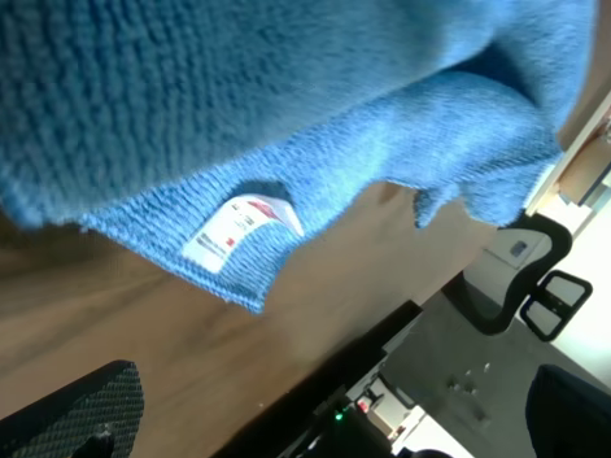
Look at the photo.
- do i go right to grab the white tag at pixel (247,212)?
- No
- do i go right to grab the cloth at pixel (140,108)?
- No
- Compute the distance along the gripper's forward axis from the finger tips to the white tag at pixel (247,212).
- ~48mm
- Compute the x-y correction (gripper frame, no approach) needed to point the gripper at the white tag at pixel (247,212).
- 25mm left, 22mm up
